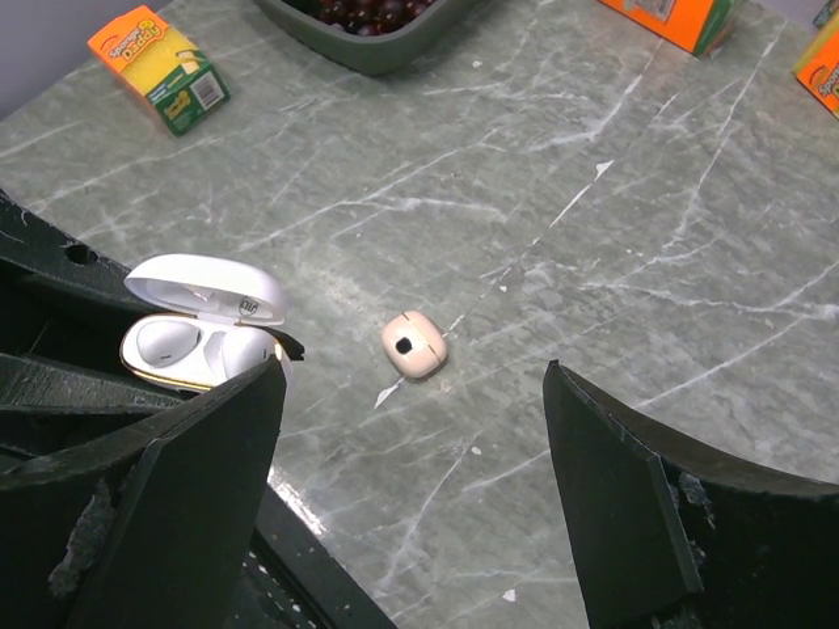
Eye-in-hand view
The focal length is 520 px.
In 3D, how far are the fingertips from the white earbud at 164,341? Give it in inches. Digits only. 3.2
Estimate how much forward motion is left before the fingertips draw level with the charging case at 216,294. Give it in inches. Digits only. 1.0
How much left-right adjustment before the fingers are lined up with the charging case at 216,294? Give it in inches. 2.4 to the left
